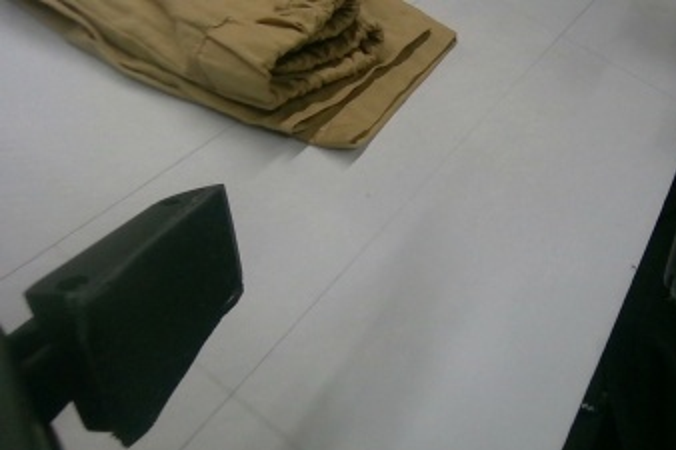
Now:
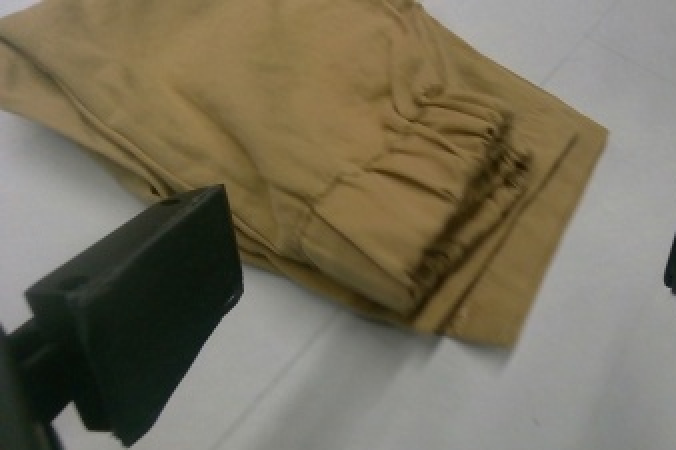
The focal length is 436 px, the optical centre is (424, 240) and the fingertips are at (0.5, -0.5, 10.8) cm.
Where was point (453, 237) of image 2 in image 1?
[314, 72]
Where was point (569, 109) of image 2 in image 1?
[425, 16]
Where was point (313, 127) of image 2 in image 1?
out of view
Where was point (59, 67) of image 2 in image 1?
out of view
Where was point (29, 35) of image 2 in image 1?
out of view
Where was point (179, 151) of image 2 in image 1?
[111, 7]
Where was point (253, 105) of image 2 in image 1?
out of view
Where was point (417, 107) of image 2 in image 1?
out of view
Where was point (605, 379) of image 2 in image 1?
[425, 175]
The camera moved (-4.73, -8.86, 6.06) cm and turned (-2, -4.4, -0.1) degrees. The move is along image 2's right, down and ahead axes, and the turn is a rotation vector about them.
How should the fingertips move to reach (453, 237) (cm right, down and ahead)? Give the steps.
Match in image 1: (314, 72)
Lens distortion: small
With the camera's turn undone = (314, 72) rotated by (2, 4.4, 0.1) degrees = (348, 57)
Parallax in y = 57 - 237 = -180 px
Pixels from centre = 57 - 240 = -183 px
Depth = (focal length × move down - pixels from centre × move ahead) / parallax = (436 × (-8.86) - (-183) × 6.06) / (-180) = (-3862.96 - (-1108.98)) / (-180) = -2753.98 / (-180) = 15.3 cm
Right of the camera = (x - centre x) × depth / focal length = (453 - 424) × 15.3 / 436 = 1.0 cm
Down from the camera = (y - centre y) × depth / focal length = (237 - 240) × 15.3 / 436 = -0.1 cm
From the fingertips = (right, down, depth) - fingertips = (1.0, -0.1, 15.3) - (0.5, -0.5, 10.8) = (0.5, 0.4, 4.5) cm
If I closed now, would that point be between the fingertips? no
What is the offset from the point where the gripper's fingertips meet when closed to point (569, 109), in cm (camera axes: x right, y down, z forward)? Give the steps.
Match in image 1: (425, 16)
Lens distortion: small
With the camera's turn undone = (425, 16) rotated by (2, 4.4, 0.1) degrees = (459, -4)
Parallax in y = -4 - 109 = -113 px
Pixels from centre = -4 - 240 = -244 px
Depth = (focal length × move down - pixels from centre × move ahead) / parallax = (436 × (-8.86) - (-244) × 6.06) / (-113) = (-3862.96 - (-1478.64)) / (-113) = -2384.32 / (-113) = 21.1 cm
Right of the camera = (x - centre x) × depth / focal length = (569 - 424) × 21.1 / 436 = 7.0 cm
Down from the camera = (y - centre y) × depth / focal length = (109 - 240) × 21.1 / 436 = -6.3 cm
From the fingertips = (right, down, depth) - fingertips = (7.0, -6.3, 21.1) - (0.5, -0.5, 10.8) = (6.5, -5.8, 10.3) cm
If I closed now, would that point be between the fingertips? no
